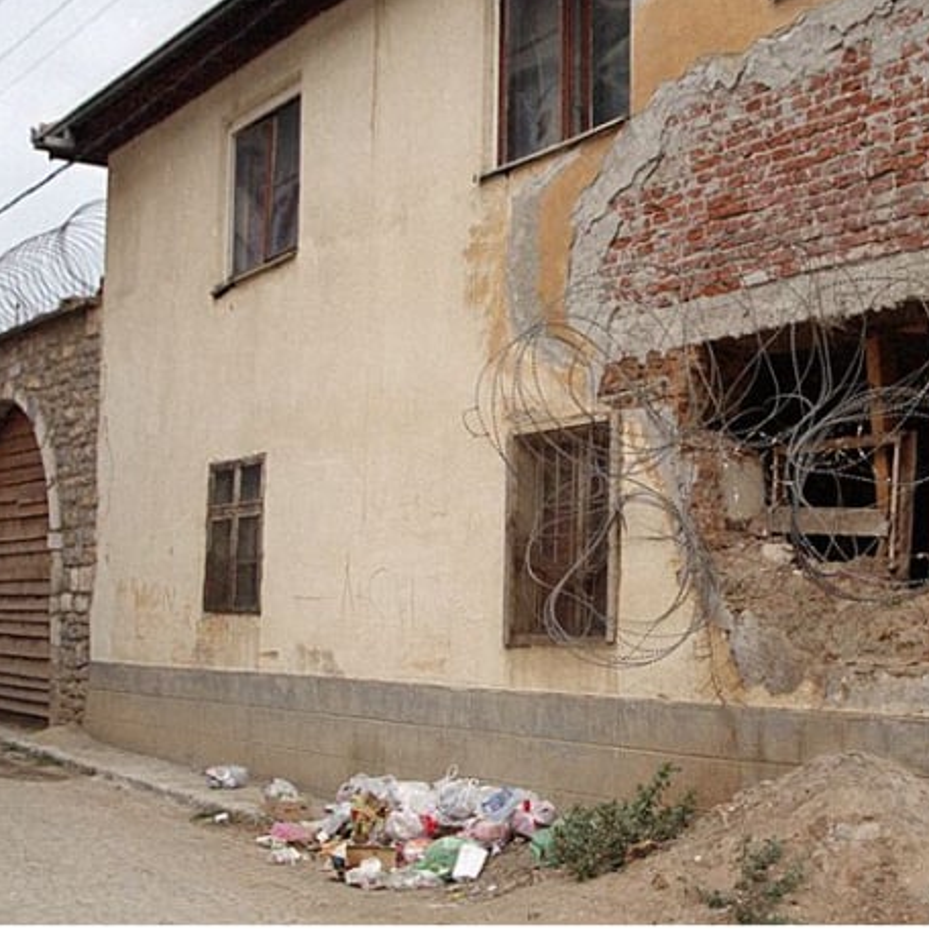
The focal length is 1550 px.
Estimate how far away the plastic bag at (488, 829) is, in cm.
814.1
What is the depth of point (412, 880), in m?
7.973
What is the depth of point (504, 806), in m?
8.344
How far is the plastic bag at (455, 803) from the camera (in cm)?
860.2
